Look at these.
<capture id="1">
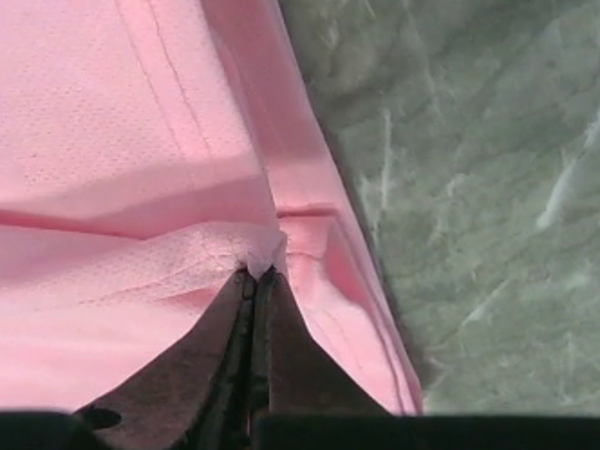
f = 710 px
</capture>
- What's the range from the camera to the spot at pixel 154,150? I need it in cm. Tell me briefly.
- Maybe 16.5 cm.
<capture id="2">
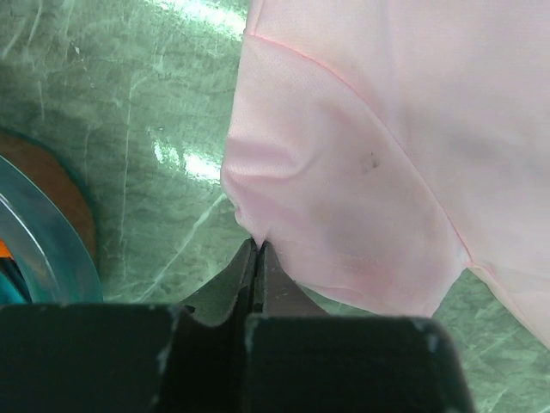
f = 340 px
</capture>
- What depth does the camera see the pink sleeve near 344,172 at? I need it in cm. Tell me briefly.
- Somewhere near 18.9 cm.
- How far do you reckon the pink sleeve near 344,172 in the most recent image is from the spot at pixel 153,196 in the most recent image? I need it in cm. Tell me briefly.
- Close to 11.1 cm.
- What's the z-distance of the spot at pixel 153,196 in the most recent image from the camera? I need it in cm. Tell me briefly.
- Estimated at 19.6 cm.
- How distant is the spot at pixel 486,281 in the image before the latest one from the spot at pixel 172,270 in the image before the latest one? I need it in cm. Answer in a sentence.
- I get 9.2 cm.
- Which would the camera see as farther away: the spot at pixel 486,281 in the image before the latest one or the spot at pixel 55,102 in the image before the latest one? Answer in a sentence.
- My answer is the spot at pixel 486,281 in the image before the latest one.
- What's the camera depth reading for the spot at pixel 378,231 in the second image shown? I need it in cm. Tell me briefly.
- Close to 20.0 cm.
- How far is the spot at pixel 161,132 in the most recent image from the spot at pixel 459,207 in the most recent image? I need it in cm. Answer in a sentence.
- That's roughly 17.5 cm.
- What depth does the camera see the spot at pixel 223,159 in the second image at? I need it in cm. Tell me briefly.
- 18.5 cm from the camera.
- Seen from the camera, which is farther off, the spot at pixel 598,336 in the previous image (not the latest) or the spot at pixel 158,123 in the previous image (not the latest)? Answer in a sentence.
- The more distant is the spot at pixel 598,336 in the previous image (not the latest).
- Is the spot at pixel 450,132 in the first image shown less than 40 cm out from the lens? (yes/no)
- Yes
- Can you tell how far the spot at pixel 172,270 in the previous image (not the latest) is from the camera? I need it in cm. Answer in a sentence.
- It's roughly 17.3 cm from the lens.
